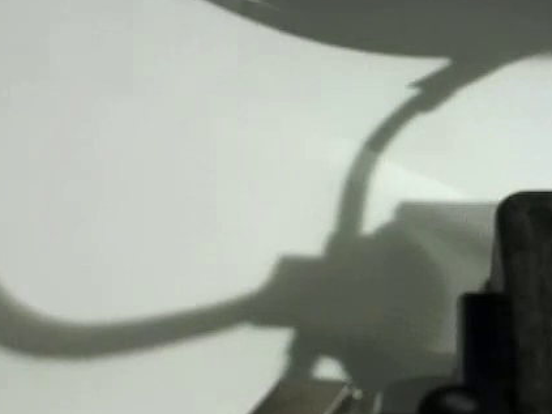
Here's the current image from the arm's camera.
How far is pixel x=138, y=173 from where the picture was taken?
Estimated at 25.5 cm.
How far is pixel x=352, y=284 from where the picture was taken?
Estimated at 22.9 cm.
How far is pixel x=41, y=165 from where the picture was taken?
Estimated at 25.3 cm.
